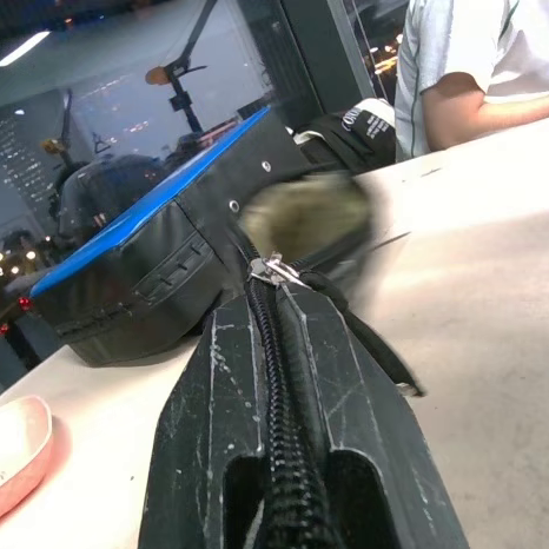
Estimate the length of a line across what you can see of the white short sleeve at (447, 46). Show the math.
Actual size: about 12.5 cm
Endpoints: (417, 46), (497, 46)
Size in pixels = 497 - 417 = 80 px
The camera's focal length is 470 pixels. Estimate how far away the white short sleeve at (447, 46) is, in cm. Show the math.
Depth = focal length * actual size / size in pixels = 470 * 12.5 / 80 = 73.4 cm
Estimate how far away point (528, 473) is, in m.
0.172
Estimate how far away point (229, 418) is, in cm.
6.1
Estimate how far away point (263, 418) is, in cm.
6.2
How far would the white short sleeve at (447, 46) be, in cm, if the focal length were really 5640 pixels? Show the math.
Depth = focal length * actual size / size in pixels = 5640 * 12.5 / 80 = 881.2 cm
